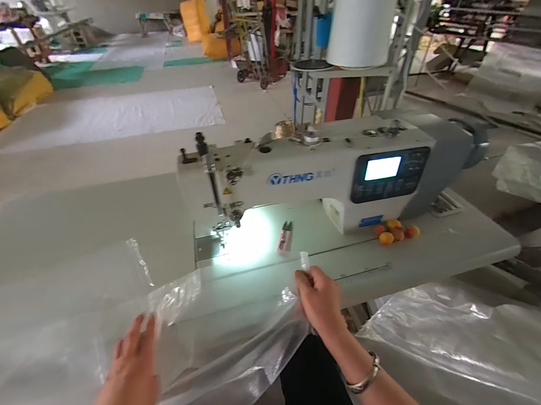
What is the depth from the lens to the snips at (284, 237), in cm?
56.6
